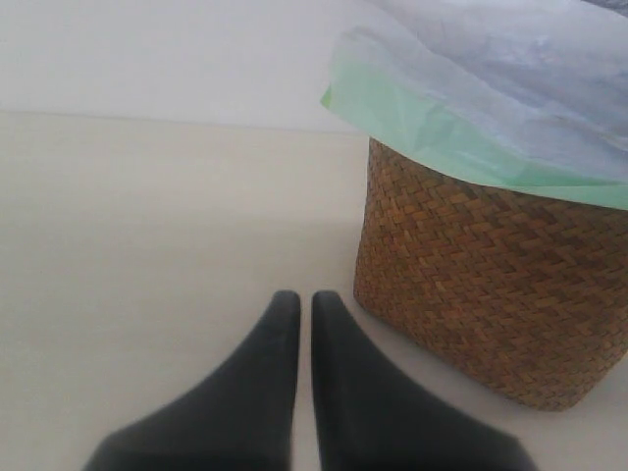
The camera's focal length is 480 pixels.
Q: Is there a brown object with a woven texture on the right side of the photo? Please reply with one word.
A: Yes
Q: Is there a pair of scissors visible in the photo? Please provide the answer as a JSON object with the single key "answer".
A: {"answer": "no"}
Q: Verify: the wastebasket near x=492, y=284 has smaller depth from the camera than the spot at x=560, y=209. Yes or no?
A: No
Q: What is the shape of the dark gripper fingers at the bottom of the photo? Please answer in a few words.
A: Tapered, narrowing toward the tips
Q: Find the distance between the spot at x=97, y=56 and the camera. Answer in cm. Leave out the unit.
A: 62.2
